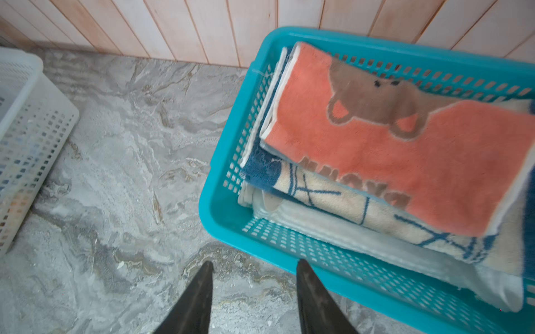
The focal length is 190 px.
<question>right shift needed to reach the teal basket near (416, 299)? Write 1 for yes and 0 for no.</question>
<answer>1</answer>
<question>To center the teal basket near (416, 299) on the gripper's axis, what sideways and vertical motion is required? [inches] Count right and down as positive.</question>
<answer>(5.9, 3.6)</answer>
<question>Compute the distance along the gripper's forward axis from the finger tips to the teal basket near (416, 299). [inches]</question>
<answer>1.4</answer>
